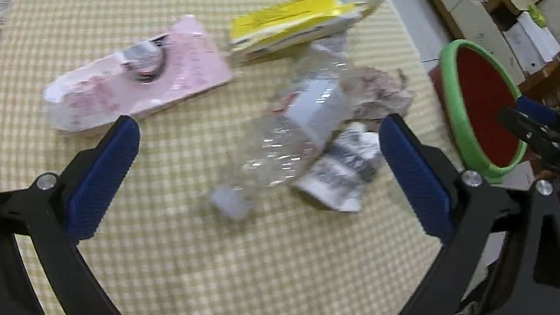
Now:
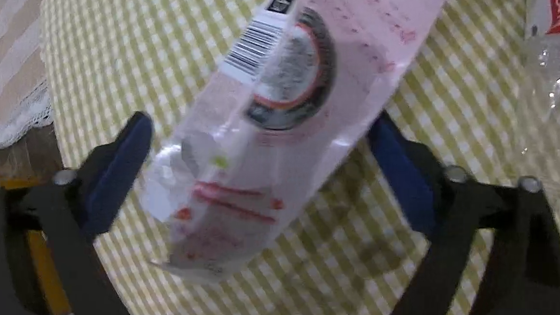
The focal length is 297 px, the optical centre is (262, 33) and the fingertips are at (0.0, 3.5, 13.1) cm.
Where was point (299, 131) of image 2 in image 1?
[138, 84]
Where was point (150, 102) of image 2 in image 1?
[62, 50]
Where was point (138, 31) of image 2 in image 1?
[76, 12]
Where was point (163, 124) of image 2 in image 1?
[63, 63]
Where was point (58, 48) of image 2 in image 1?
out of view
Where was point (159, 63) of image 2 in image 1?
[77, 34]
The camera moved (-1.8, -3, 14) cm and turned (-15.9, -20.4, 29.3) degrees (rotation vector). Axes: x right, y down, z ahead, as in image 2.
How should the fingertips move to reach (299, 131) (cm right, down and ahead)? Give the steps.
Same point in image 1: (138, 84)
Lens distortion: too large to triangulate
Estimated depth ≈ 9.1 cm
Right of the camera = (x - centre x) * depth / focal length = (299 - 262) * 9.1 / 297 = 1.1 cm
Down from the camera = (y - centre y) * depth / focal length = (131 - 33) * 9.1 / 297 = 3.0 cm
From the fingertips = (right, down, depth) - fingertips = (1.1, 3.0, 9.1) - (0.0, 3.5, 13.1) = (1.1, -0.5, -4.0) cm
If I closed now, would that point be between the fingertips? maybe
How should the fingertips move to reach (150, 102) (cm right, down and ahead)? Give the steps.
Same point in image 1: (62, 50)
Lens distortion: too large to triangulate
Estimated depth ≈ 16.0 cm
Right of the camera ≈ -6.5 cm
Down from the camera ≈ 4.0 cm
From the fingertips = (right, down, depth) - fingertips = (-6.5, 4.0, 16.0) - (0.0, 3.5, 13.1) = (-6.5, 0.5, 2.9) cm
If I closed now, would that point be between the fingertips? no
